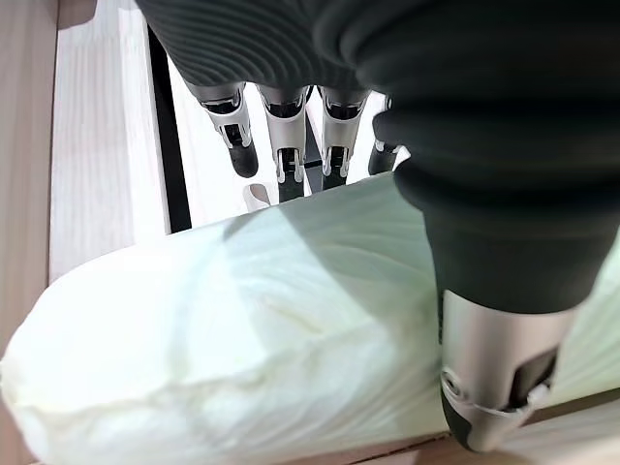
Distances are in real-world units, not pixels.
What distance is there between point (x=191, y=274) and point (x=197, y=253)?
0.8 cm
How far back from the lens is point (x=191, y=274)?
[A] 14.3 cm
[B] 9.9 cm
[B]
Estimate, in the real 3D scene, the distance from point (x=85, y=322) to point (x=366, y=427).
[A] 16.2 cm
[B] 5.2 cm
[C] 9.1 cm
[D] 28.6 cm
[C]
